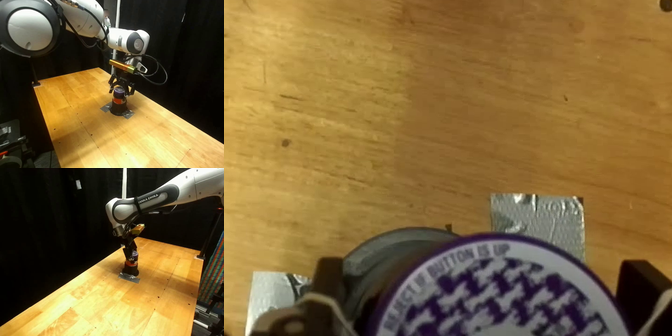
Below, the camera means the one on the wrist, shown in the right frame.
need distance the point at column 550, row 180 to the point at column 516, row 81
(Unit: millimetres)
Estimated: 56 mm.
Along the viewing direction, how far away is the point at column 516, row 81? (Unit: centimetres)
Approximately 28.8 cm.
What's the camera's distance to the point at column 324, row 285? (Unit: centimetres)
About 12.9 cm.
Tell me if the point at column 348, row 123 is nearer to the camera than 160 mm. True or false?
False
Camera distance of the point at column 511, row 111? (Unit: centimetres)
28.4 cm.
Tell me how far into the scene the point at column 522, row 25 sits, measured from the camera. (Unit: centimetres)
Looks like 29.6 cm.
